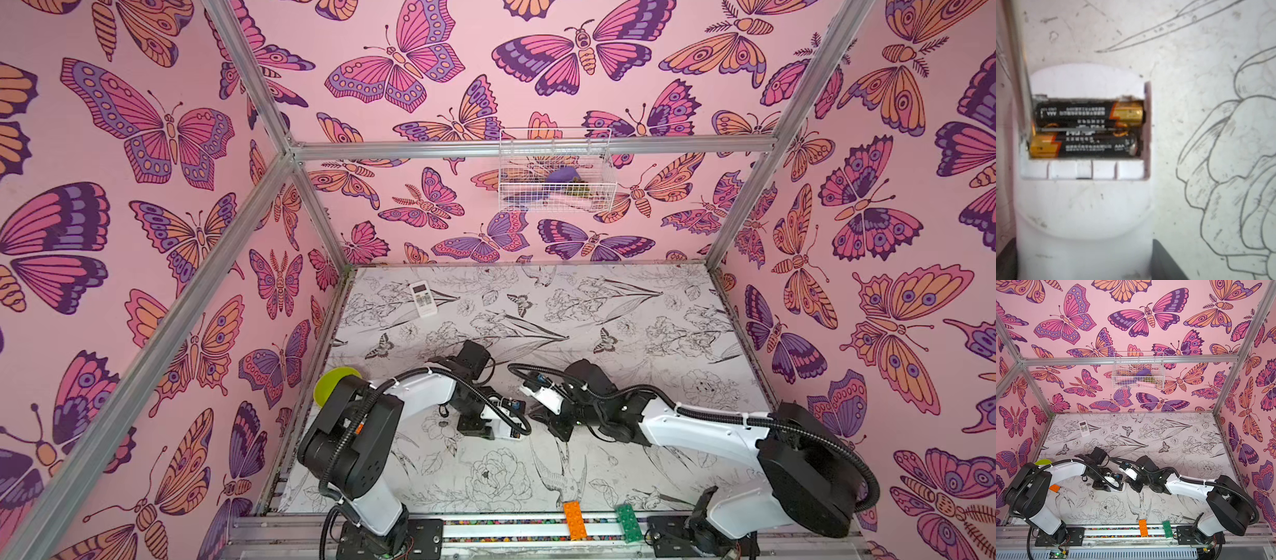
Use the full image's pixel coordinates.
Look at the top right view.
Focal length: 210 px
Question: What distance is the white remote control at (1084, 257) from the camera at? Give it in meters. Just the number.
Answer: 0.076

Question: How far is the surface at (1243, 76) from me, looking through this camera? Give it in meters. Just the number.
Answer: 0.109

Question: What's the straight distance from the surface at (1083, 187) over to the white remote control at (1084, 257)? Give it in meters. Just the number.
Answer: 0.025

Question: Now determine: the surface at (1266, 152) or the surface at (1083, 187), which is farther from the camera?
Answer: surface at (1266, 152)

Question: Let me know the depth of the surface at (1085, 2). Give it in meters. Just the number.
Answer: 0.089

